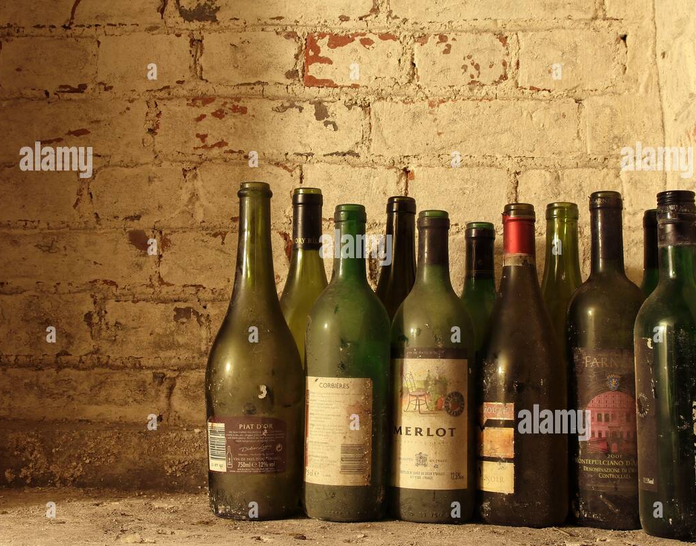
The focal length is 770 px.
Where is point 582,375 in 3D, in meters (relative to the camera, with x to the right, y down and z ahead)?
(0.31, 0.14, 1.03)

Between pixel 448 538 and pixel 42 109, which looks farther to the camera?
pixel 42 109

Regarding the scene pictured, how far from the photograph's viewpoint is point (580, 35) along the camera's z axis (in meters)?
1.32

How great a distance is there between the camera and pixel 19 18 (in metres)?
1.37

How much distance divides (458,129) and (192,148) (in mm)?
460

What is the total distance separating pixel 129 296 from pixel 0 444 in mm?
329

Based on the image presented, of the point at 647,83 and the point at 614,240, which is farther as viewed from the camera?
the point at 647,83

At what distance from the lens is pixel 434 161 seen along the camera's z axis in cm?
131

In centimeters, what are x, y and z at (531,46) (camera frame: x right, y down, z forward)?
(31, -39, 132)

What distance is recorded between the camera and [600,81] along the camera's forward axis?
4.29 feet

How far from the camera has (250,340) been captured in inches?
43.5

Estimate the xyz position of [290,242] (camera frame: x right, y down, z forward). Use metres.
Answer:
(-0.10, -0.05, 1.31)

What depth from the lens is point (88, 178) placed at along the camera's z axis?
4.41ft

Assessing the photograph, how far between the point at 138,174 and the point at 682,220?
87 cm

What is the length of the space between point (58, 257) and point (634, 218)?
3.20 ft

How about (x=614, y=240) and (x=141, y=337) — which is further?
(x=141, y=337)

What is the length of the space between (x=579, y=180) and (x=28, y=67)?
0.98 meters

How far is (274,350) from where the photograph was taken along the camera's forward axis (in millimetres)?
1104

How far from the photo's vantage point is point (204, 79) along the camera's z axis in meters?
1.35

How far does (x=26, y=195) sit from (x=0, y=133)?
0.12m

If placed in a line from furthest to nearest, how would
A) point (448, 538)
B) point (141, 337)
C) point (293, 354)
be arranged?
point (141, 337) > point (293, 354) > point (448, 538)

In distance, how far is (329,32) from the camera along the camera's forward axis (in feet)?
4.41

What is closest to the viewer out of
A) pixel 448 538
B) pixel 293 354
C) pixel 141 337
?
pixel 448 538
